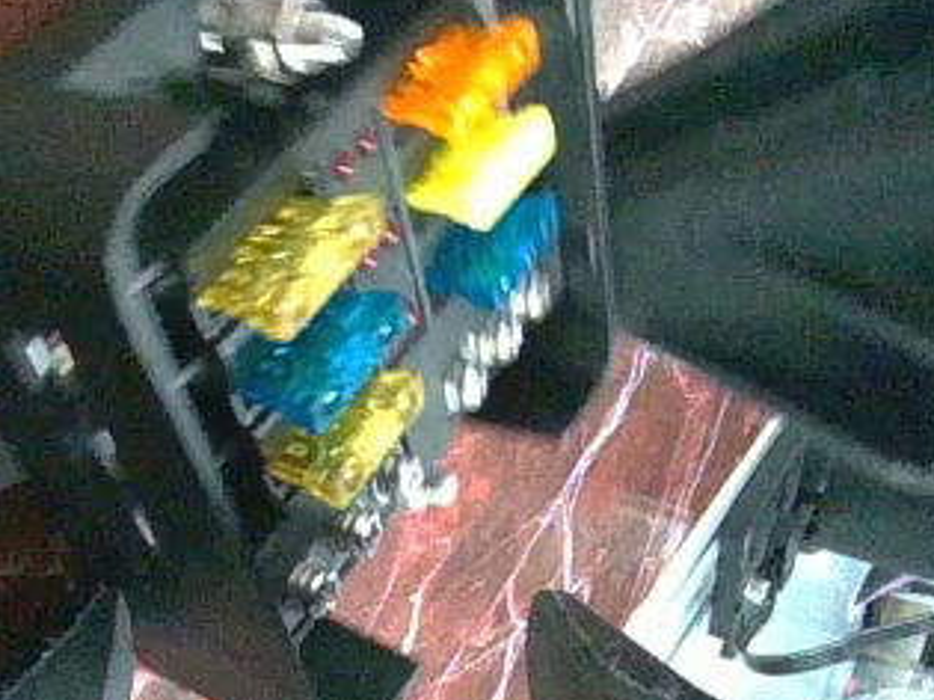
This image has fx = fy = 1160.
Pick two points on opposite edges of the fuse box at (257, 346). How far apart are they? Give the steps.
Physical size: about 8.4 cm
Edges: (52, 503), (593, 92)
Size in pixels = sqrt((593 - 52)^2 + (503 - 92)^2) = 679 px
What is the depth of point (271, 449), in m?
0.125
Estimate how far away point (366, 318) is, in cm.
12.7
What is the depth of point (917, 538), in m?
0.445
